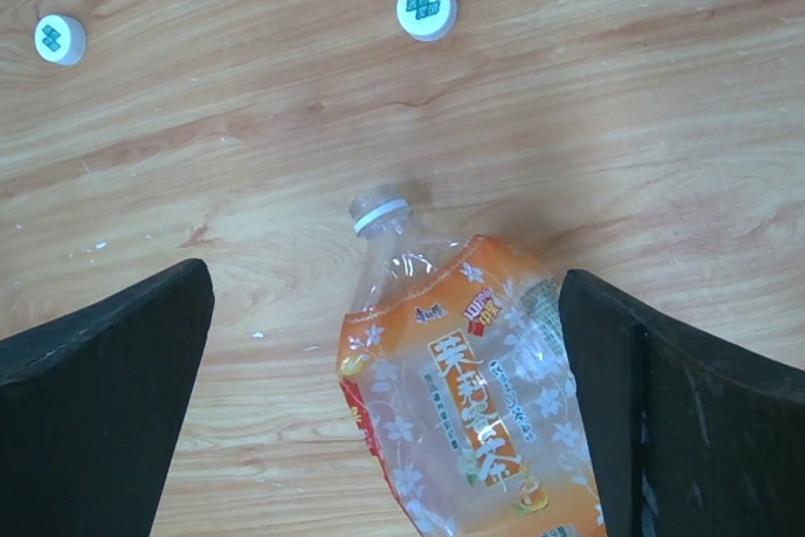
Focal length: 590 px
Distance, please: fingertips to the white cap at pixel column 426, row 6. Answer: It's 19.3 cm.
